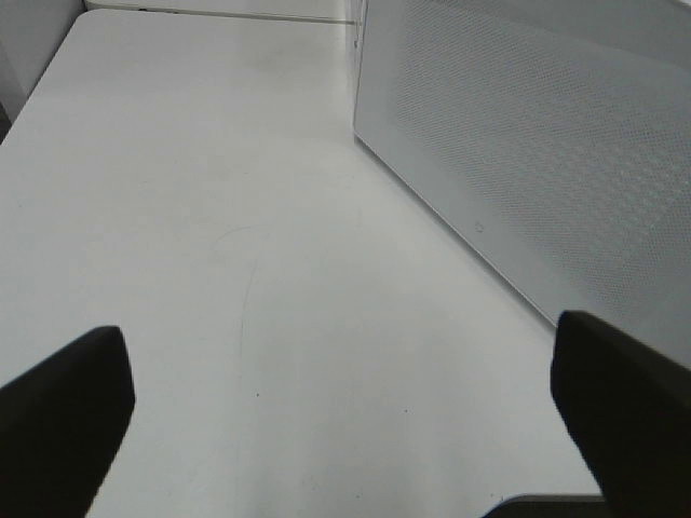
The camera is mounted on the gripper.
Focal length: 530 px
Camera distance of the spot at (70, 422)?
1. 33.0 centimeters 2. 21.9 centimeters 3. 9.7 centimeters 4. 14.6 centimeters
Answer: 3
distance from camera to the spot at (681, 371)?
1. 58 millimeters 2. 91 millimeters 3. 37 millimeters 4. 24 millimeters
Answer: 2
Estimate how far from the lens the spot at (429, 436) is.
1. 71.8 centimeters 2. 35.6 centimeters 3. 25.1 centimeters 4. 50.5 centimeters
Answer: 2
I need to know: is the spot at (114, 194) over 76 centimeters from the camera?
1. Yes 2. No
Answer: 2
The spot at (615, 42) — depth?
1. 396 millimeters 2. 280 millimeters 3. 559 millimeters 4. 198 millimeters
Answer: 2
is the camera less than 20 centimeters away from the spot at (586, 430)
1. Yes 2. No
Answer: 1
